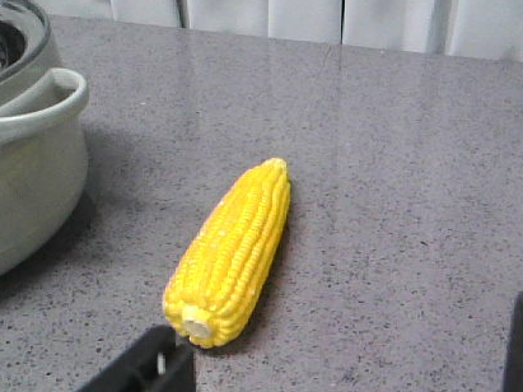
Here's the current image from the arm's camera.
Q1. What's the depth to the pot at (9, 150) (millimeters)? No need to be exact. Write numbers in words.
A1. Three hundred fifty-five millimetres.

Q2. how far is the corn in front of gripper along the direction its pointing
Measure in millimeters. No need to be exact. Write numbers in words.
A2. Two hundred fourteen millimetres.

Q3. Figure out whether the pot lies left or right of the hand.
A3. Left.

